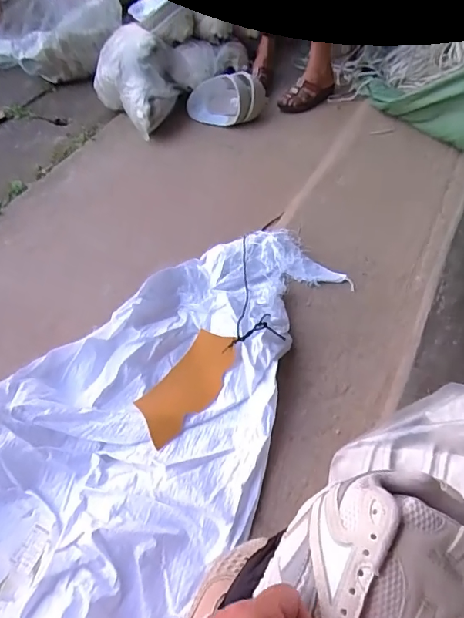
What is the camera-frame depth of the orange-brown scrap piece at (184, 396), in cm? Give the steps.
Edges: (234, 338), (149, 432)
Physical size across the view ~ 23.6 cm
Size in the image = sqrt((234 - 149)**2 + (432 - 338)**2) = 127 px
Focal length ~ 470 px
Distance = focal length * physical size / size in the image = 470 * 23.6 / 127 = 87.3 cm
